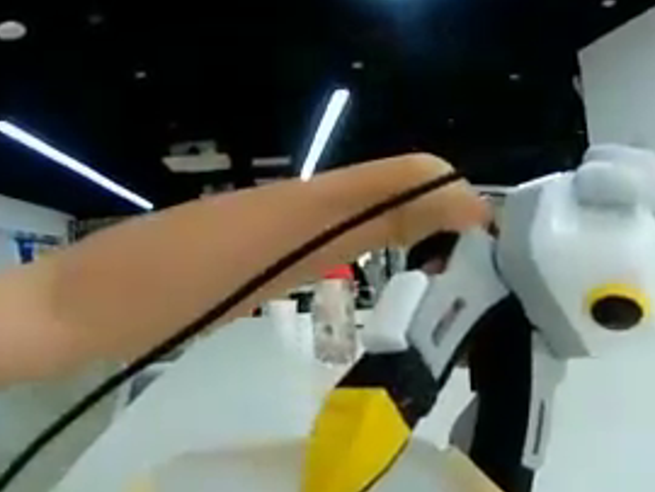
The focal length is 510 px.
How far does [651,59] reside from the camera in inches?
106.23

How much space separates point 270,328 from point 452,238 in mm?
1344

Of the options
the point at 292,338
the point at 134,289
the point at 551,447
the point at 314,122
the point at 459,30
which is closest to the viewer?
the point at 134,289

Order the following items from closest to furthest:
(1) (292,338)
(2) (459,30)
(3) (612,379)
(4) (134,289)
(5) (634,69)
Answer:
(4) (134,289), (3) (612,379), (1) (292,338), (5) (634,69), (2) (459,30)

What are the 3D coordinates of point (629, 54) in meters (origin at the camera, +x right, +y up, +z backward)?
(2.003, 1.410, -2.900)

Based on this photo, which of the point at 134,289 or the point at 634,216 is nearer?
the point at 634,216

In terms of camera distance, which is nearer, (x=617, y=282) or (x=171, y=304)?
(x=617, y=282)

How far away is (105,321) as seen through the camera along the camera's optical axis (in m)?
0.280

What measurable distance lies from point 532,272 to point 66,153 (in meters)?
6.097

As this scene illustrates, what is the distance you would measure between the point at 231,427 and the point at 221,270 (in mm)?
315

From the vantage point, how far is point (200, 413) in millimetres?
600

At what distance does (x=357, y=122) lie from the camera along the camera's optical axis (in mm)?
5419

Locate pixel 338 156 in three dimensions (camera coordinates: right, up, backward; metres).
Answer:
(0.120, 1.087, -6.107)

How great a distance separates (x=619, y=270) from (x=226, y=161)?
249.57 inches

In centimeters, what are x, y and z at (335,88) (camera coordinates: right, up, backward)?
(5.7, 149.7, -467.4)

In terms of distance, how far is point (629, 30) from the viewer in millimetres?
2866

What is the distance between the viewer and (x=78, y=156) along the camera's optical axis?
5.517 metres

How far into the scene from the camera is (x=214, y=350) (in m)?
1.144

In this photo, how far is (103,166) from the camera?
6036mm

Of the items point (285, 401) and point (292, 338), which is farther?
point (292, 338)

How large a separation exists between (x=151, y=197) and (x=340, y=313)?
637.6cm

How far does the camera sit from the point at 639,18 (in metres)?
2.762
